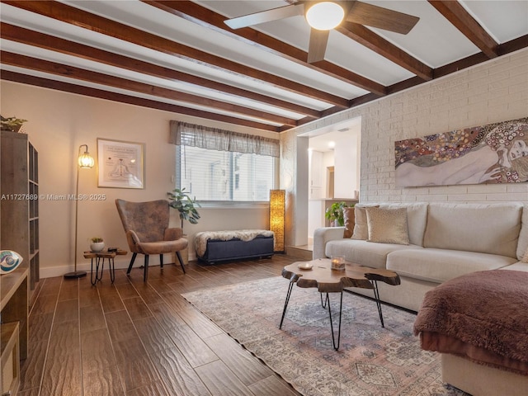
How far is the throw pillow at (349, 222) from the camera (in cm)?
365.4
